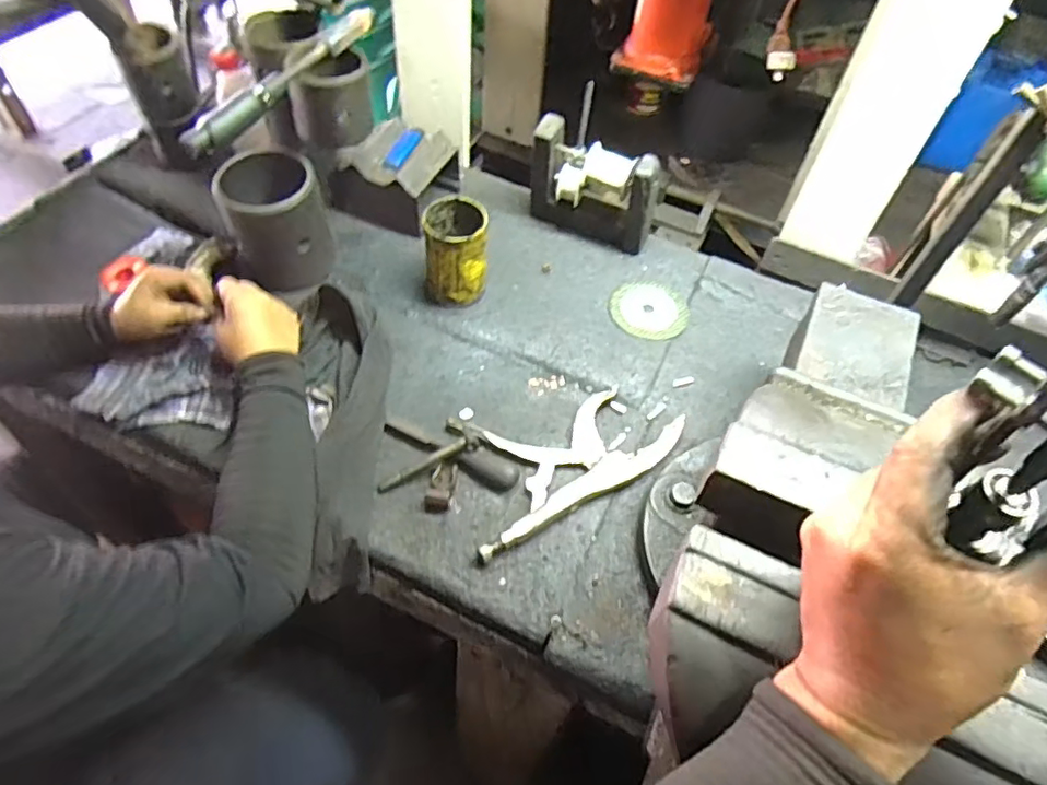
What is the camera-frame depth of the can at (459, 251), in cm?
80.6
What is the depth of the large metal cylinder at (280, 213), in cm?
80.3
